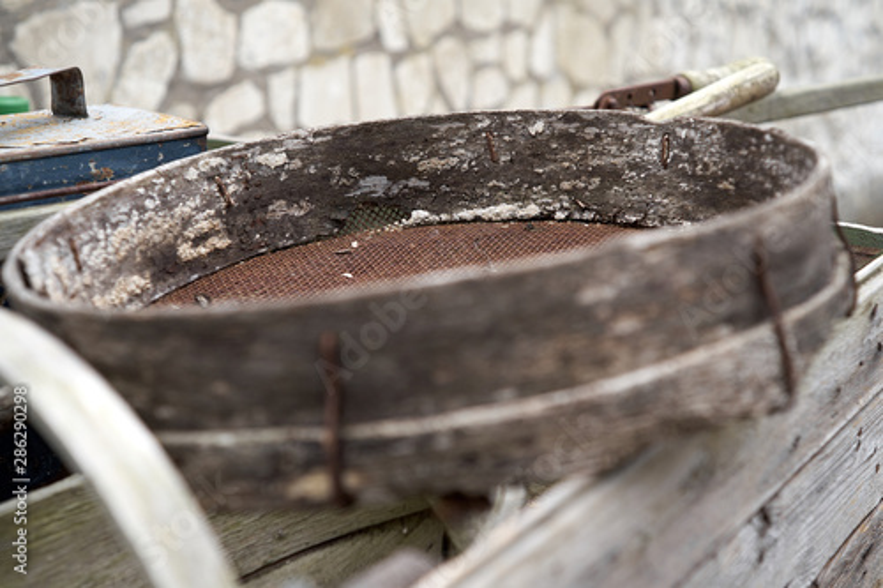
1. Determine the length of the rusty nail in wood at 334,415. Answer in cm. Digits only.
7.0
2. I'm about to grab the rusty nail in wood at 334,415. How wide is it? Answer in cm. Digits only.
0.6
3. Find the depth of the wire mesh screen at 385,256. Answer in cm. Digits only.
77.3
